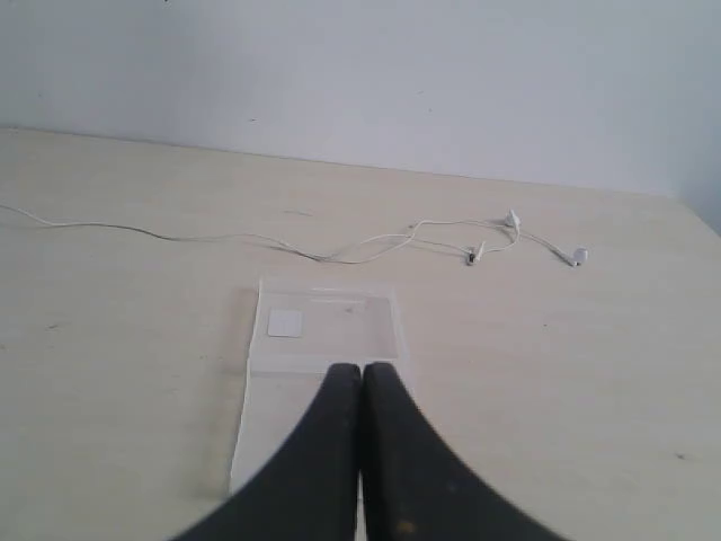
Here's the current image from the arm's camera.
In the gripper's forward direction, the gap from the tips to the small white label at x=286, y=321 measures 11.2 inches.
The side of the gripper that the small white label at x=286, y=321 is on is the left.
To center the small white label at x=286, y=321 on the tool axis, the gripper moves 2.1 inches to the left and 5.1 inches down.
